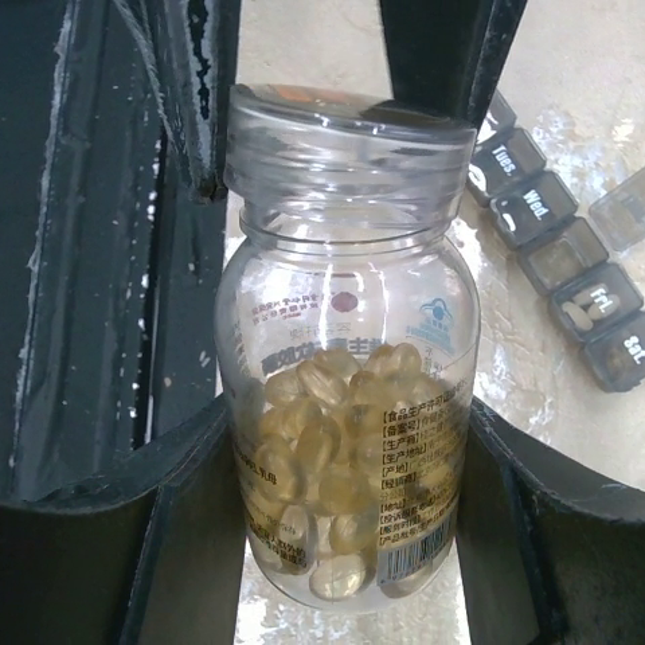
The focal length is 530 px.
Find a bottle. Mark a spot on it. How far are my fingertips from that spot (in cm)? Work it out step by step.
Where the fingertips would meet: pixel (352, 394), depth ≈ 14.9 cm
Bottle: pixel (348, 316), depth ≈ 8.8 cm
Forward = object depth − fingertip depth = 8.8 − 14.9 = -6.1 cm
Right of the fingertips ≈ 0.0 cm
Down from the fingertips ≈ -2.0 cm
Distance = √(forward² + right² + down²) = √((-6.1)² + 0.0² + (-2.0)²) = 6.4 cm
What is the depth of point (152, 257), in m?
0.29
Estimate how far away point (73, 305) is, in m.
0.29
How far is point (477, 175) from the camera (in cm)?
27.0
